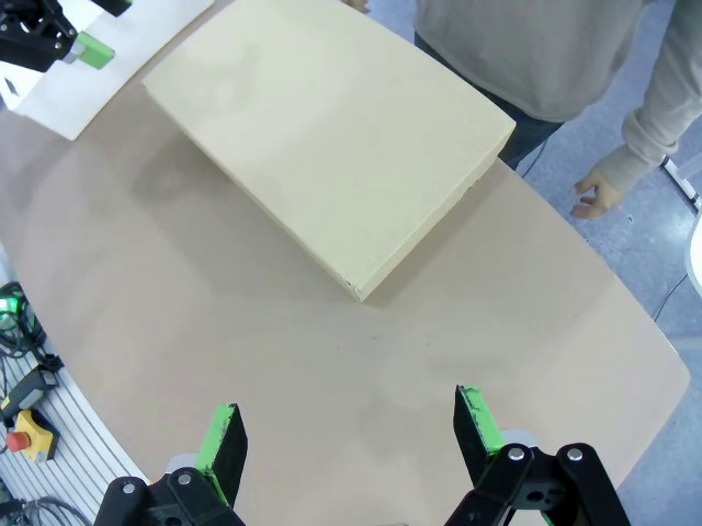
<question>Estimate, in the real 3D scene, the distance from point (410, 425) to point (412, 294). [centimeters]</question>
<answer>approximately 14.5 centimeters</answer>
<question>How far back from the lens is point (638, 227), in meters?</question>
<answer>approximately 1.278 meters</answer>
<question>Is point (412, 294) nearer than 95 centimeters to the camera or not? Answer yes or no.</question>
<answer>yes</answer>
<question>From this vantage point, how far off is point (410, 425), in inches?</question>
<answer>approximately 16.2 inches</answer>
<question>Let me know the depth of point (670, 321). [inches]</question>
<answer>approximately 47.7 inches</answer>
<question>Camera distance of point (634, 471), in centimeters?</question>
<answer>approximately 113.0 centimeters</answer>
